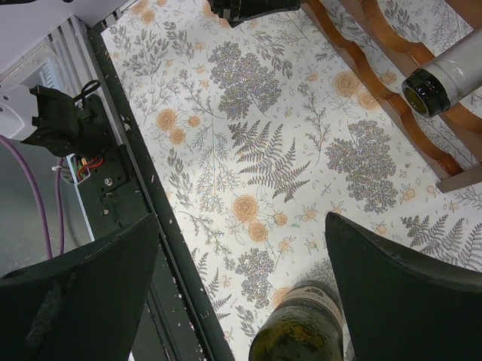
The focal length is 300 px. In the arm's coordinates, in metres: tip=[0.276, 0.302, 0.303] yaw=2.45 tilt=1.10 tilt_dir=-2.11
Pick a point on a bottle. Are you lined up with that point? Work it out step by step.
Bottle: pixel (444, 80)
Going straight down, the gripper lands at: (304, 236)
Error right in the picture ≈ 0.107 m
Error up in the picture ≈ 0.072 m
Picture right, in the arm's axes = (cos(yaw), sin(yaw)) = (cos(2.45), sin(2.45)) = (-0.770, 0.638)
Picture up, in the arm's axes = (-sin(yaw), cos(yaw)) = (-0.638, -0.770)
Move = error right × picture right + error up × picture up = 0.107 × (-0.770, 0.638) + 0.072 × (-0.638, -0.770) = (-0.128, 0.013) m
Goal = tip + move = (0.276, 0.302) + (-0.128, 0.013) = (0.148, 0.315) m
Distance to move = √((-0.128)² + 0.013²) = 0.129 m
Lined up (within 0.02 m)? 0.129 ≥ 0.02, so no
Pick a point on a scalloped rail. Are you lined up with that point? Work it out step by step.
Scalloped rail: pixel (440, 161)
Going straight down, the gripper lands at: (304, 236)
Error right in the picture ≈ 0.170 m
Error up in the picture ≈ 0.082 m
Picture right, in the arm's axes = (cos(yaw), sin(yaw)) = (cos(2.45), sin(2.45)) = (-0.770, 0.638)
Picture up, in the arm's axes = (-sin(yaw), cos(yaw)) = (-0.638, -0.770)
Move = error right × picture right + error up × picture up = 0.170 × (-0.770, 0.638) + 0.082 × (-0.638, -0.770) = (-0.183, 0.045) m
Goal = tip + move = (0.276, 0.302) + (-0.183, 0.045) = (0.093, 0.347) m
Distance to move = √((-0.183)² + 0.045²) = 0.188 m
Lined up (within 0.02 m)? 0.188 ≥ 0.02, so no
